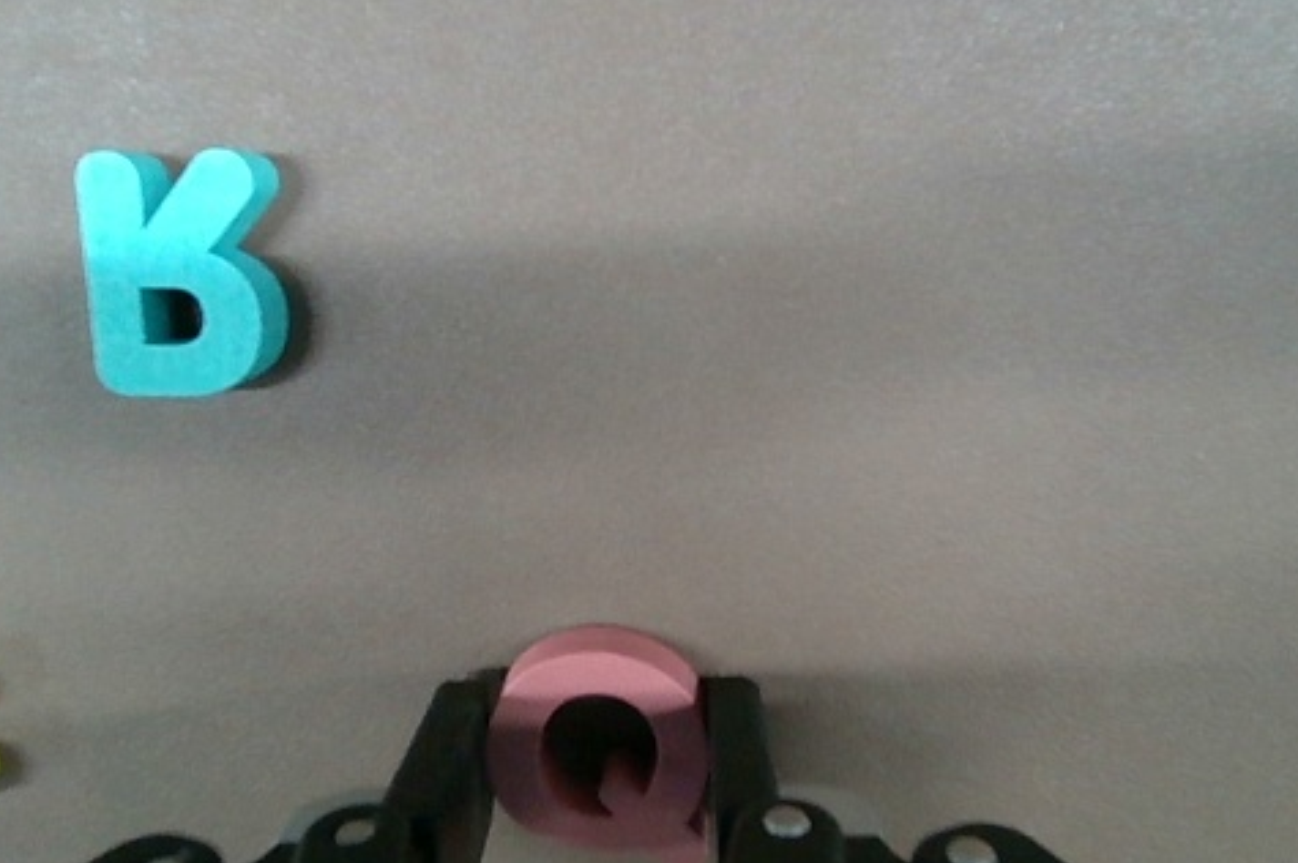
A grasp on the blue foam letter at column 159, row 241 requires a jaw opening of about 2 cm.
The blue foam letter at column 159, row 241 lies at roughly 14 cm from the camera.
